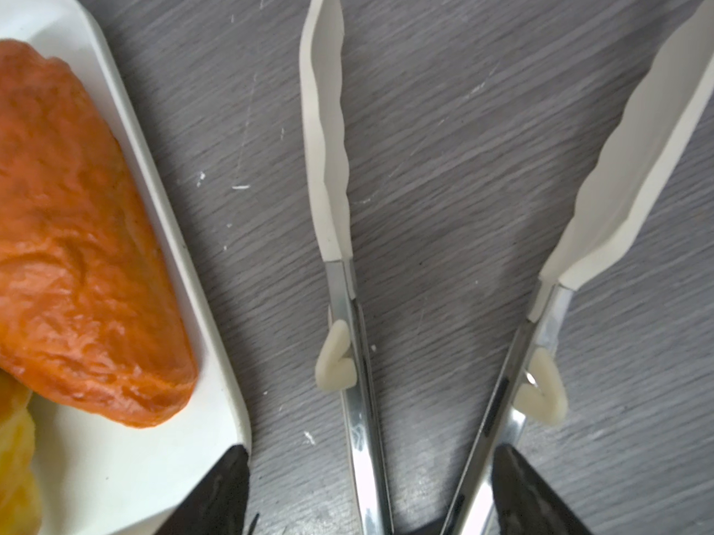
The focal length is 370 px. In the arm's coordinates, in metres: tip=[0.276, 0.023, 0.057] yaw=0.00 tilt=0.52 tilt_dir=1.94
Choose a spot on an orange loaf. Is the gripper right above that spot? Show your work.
Orange loaf: pixel (32, 249)
Where the gripper would land: (395, 393)
Gap right in the picture ≈ -0.105 m
Gap up in the picture ≈ 0.052 m
Picture right, in the arm's axes = (cos(yaw), sin(yaw)) = (cos(0.00), sin(0.00)) = (1.000, 0.000)
Picture up, in the arm's axes = (-sin(yaw), cos(yaw)) = (0.000, 1.000)
Move = gap right × picture right + gap up × picture up = -0.105 × (1.000, 0.000) + 0.052 × (0.000, 1.000) = (-0.105, 0.052) m
Goal = tip + move = (0.276, 0.023) + (-0.105, 0.052) = (0.171, 0.075) m
Distance to move = √((-0.105)² + 0.052²) = 0.117 m
Lined up (within 0.02 m)? 0.117 ≥ 0.02, so no
